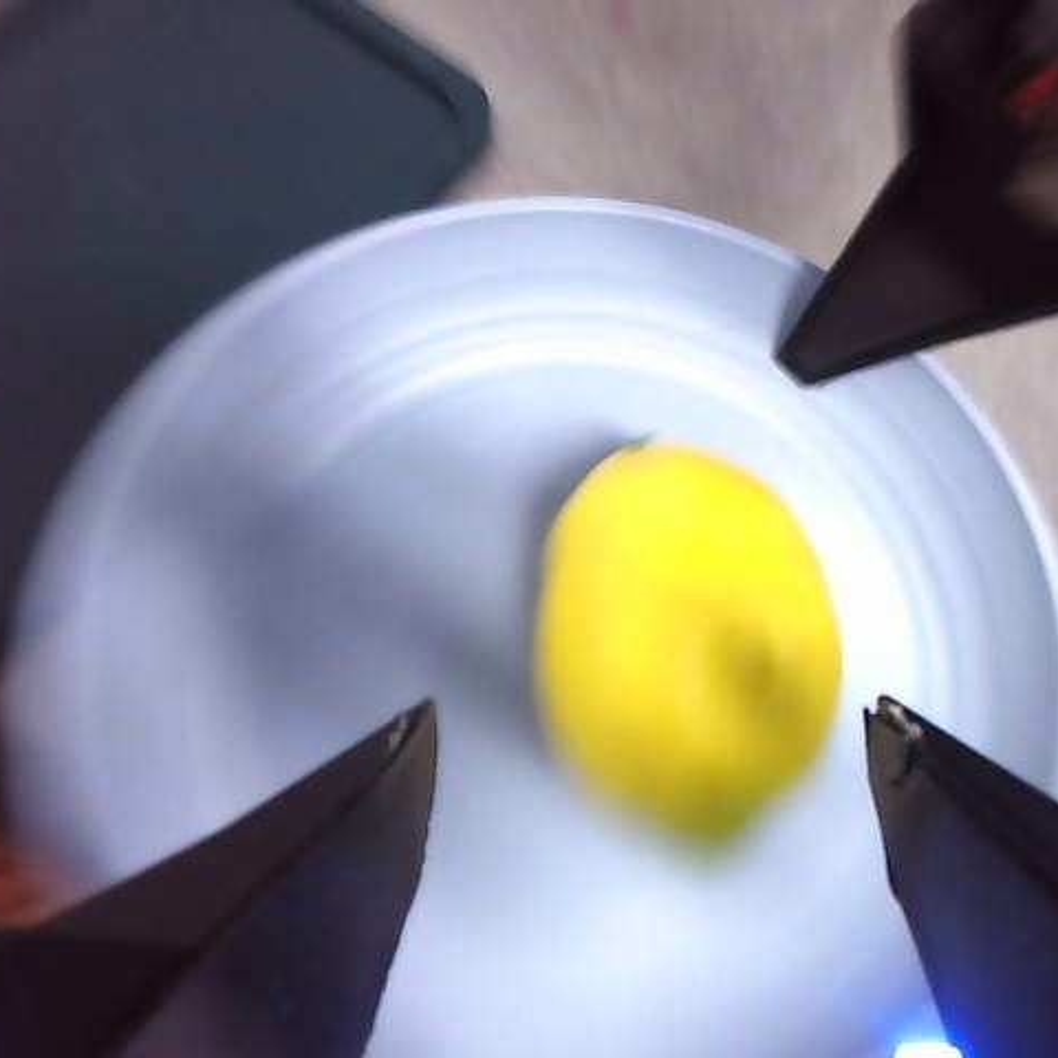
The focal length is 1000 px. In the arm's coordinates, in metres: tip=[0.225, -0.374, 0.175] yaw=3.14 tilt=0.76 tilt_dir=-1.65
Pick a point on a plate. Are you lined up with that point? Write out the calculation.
Plate: pixel (289, 549)
Where the gripper would land if it went straight down: (615, 847)
Error right in the image ≈ -0.075 m
Error up in the image ≈ 0.055 m
Image right, in the arm's axes = (cos(yaw), sin(yaw)) = (cos(3.14), sin(3.14)) = (-1.000, 0.002)
Image up, in the arm's axes = (-sin(yaw), cos(yaw)) = (-0.002, -1.000)
Move = error right × image right + error up × image up = -0.075 × (-1.000, 0.002) + 0.055 × (-0.002, -1.000) = (0.075, -0.055) m
Goal = tip + move = (0.225, -0.374) + (0.075, -0.055) = (0.300, -0.429) m
Length of the move = √(0.075² + (-0.055)²) = 0.093 m
Lined up (within 0.02 m)? 0.093 ≥ 0.02, so no
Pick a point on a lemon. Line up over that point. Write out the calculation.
Lemon: pixel (686, 616)
Where the gripper would land if it went straight down: (615, 847)
Error right in the image ≈ 0.011 m
Error up in the image ≈ 0.036 m
Image right, in the arm's axes = (cos(yaw), sin(yaw)) = (cos(3.14), sin(3.14)) = (-1.000, 0.002)
Image up, in the arm's axes = (-sin(yaw), cos(yaw)) = (-0.002, -1.000)
Move = error right × image right + error up × image up = 0.011 × (-1.000, 0.002) + 0.036 × (-0.002, -1.000) = (-0.011, -0.036) m
Goal = tip + move = (0.225, -0.374) + (-0.011, -0.036) = (0.214, -0.410) m
Length of the move = √((-0.011)² + (-0.036)²) = 0.038 m
Lined up already (within 0.02 m)? 0.038 ≥ 0.02, so no
